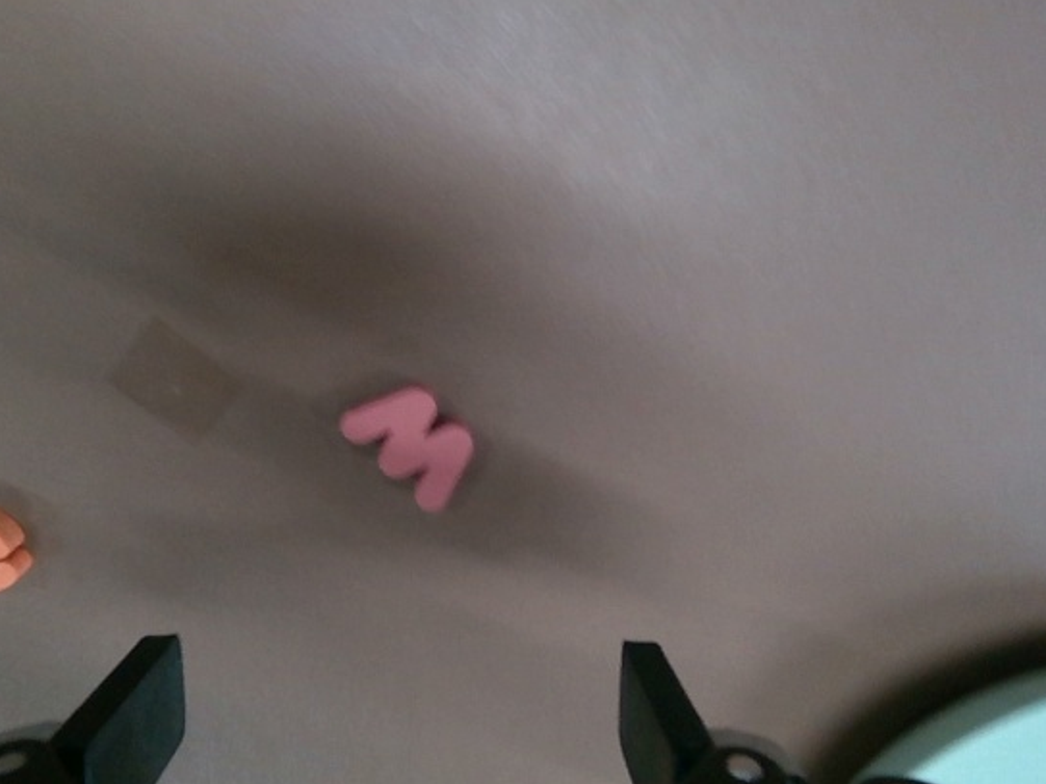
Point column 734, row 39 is 0 cm above the table.
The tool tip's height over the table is 5 cm.
